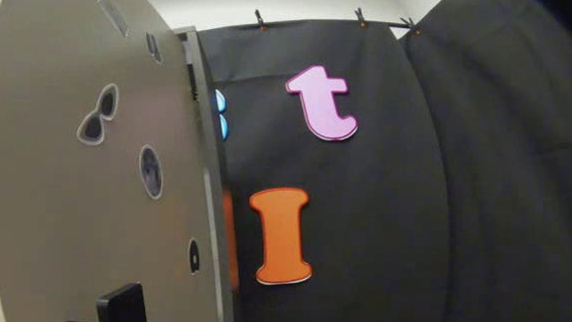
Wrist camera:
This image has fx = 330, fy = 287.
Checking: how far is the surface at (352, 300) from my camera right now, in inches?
33.7in
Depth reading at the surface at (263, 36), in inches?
41.0in
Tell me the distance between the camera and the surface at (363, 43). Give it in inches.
40.9in
